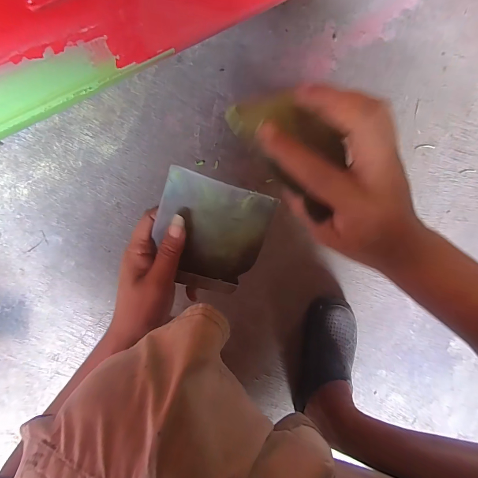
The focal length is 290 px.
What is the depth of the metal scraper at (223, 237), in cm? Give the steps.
Edges: (154, 217), (259, 252)
True span ≈ 11.8 cm
Span in the image = sqrt((259 - 154)^2 + (252 - 217)^2) = 111 px
Depth = focal length * true span / span in the image = 290 * 11.8 / 111 = 30.8 cm
